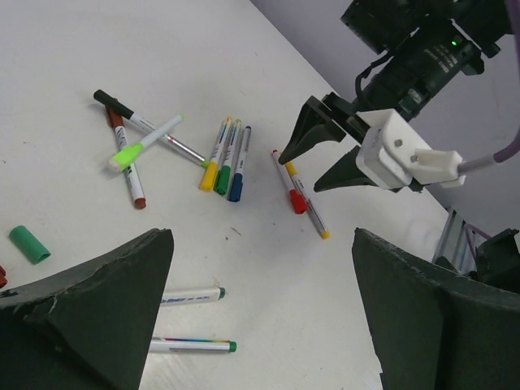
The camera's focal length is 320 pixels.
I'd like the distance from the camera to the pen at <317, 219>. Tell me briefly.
Maybe 43 centimeters.
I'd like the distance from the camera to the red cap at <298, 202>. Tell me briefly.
Maybe 42 centimeters.
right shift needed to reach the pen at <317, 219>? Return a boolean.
True
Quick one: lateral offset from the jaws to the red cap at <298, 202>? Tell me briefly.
Close to 5 centimeters right.
